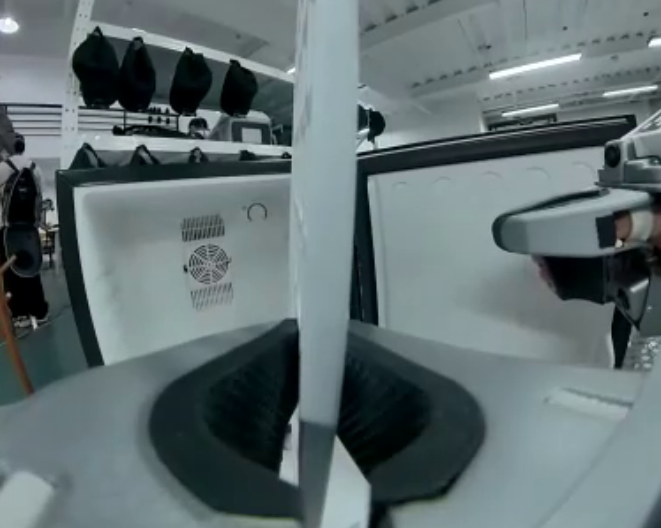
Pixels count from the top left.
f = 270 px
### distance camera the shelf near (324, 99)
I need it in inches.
2.8 inches

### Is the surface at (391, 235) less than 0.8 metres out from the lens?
yes

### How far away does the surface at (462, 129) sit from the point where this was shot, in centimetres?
364.5 centimetres

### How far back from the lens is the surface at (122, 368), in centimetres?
6.9 centimetres

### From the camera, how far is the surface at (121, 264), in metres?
0.411 metres

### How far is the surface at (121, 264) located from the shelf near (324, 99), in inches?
20.1 inches

